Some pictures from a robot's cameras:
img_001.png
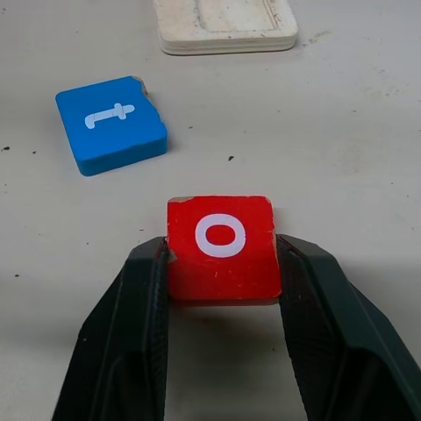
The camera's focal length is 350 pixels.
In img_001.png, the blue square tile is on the left.
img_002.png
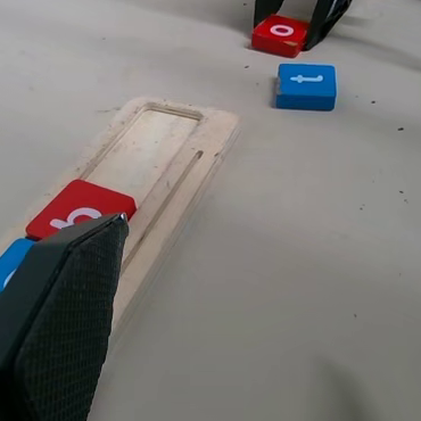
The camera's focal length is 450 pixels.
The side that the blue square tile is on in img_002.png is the right.
